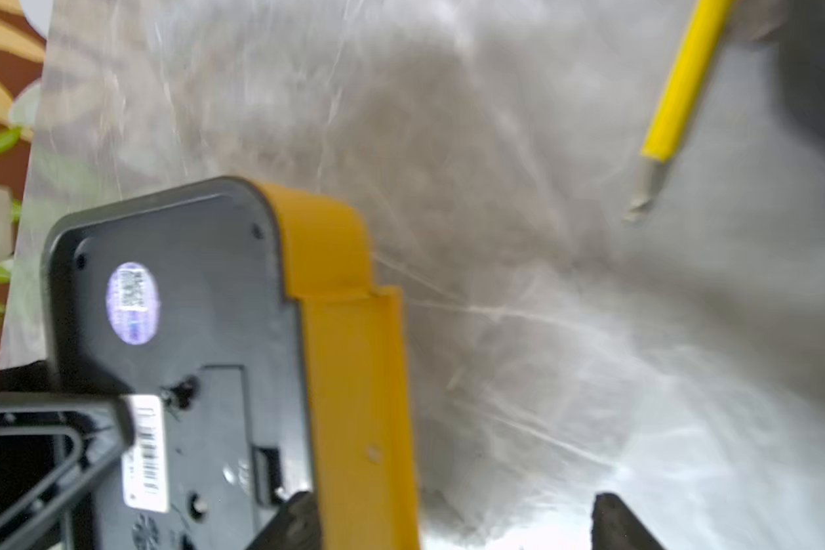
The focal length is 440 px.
**How should I move, left or right, to get my gripper in line with the round purple sticker?**
Left.

**Would the hand remain short of the round purple sticker following a 2cm forward move along its axis? Return a boolean.**
True

**In the gripper's camera frame: up or down to point at the round purple sticker?**
Should be up.

